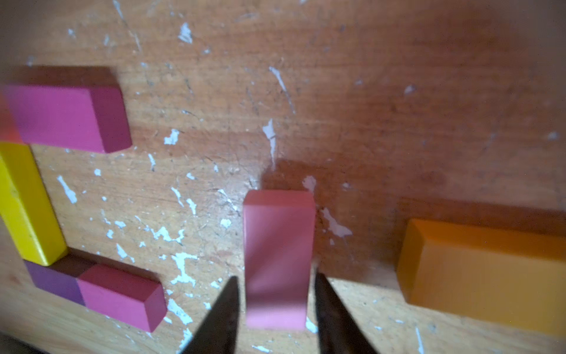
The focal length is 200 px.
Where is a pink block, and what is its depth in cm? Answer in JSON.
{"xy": [280, 213], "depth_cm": 7.6}
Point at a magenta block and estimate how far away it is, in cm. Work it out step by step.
Location: (77, 118)
Edge pixels: (66, 148), (67, 87)
Span in the image = √((67 − 66)² + (148 − 87)²) = 61 px
True span ≈ 3.0 cm
Distance = focal length × true span / span in the image = 200 × 3.0 / 61 = 9.8 cm
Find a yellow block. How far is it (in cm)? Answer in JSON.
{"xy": [482, 273], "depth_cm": 6.9}
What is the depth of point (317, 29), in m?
0.073
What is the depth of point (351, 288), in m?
0.105
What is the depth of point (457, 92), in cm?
6.8
